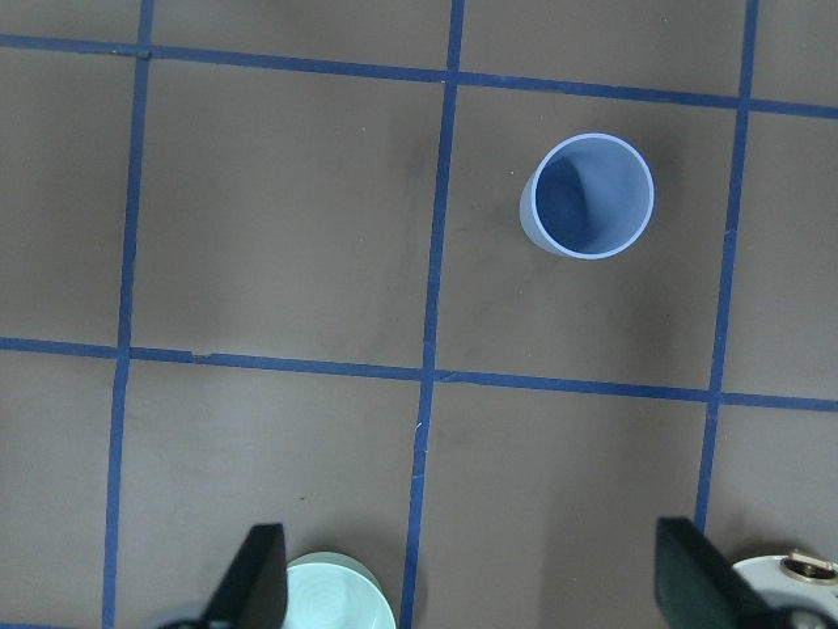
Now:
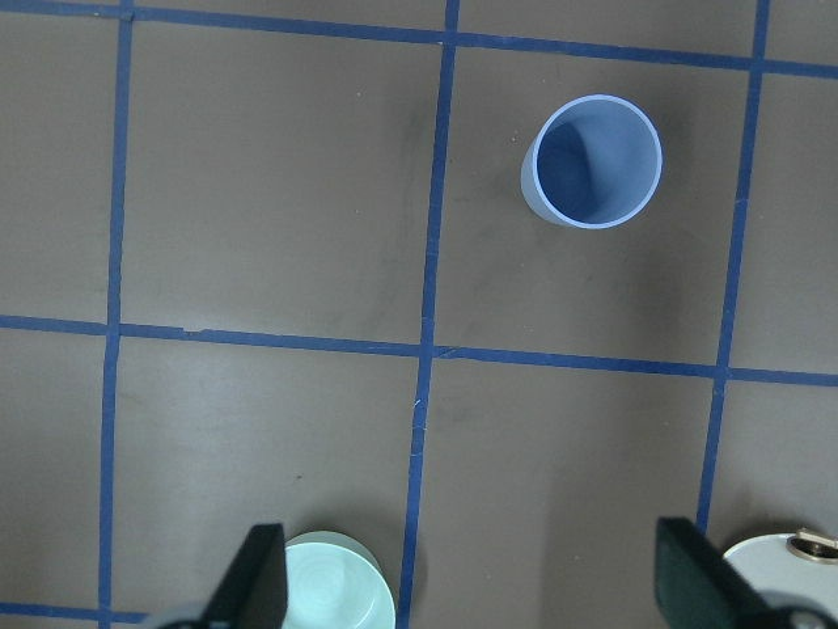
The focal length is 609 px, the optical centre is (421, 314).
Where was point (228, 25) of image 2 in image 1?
[241, 63]
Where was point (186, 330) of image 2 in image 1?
[194, 354]
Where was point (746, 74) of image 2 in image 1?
[734, 112]
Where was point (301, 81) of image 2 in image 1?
[310, 116]
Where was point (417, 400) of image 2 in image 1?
[418, 423]
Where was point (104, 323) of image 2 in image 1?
[114, 346]
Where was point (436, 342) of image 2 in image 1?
[437, 366]
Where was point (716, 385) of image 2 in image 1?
[710, 409]
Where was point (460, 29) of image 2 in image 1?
[461, 69]
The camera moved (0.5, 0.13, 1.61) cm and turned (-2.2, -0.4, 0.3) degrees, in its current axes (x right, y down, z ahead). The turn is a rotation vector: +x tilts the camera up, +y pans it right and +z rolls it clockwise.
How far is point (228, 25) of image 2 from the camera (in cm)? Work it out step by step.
Match in image 1: (241, 63)
Lens distortion: small
Corrected for the turn = (241, 63) rotated by (2.2, 0.4, -0.3) degrees = (241, 37)
Disparity in x = 241 - 228 = 13 px
Pixels from centre = 241 - 421 = -180 px
Depth = (focal length * move right - pixels from centre * move ahead) / disparity = (609 * 0.5 - (-180) * 1.61) / 13 = (304.5 - (-289.8)) / 13 = 594.3 / 13 = 45.7 cm
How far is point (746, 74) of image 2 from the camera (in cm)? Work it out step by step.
Match in image 1: (734, 112)
Lens distortion: small
Corrected for the turn = (734, 112) rotated by (2.2, 0.4, -0.3) degrees = (743, 83)
Disparity in y = 83 - 74 = 9 px, too small to triangulate
Depth by eye: about 46.7 cm
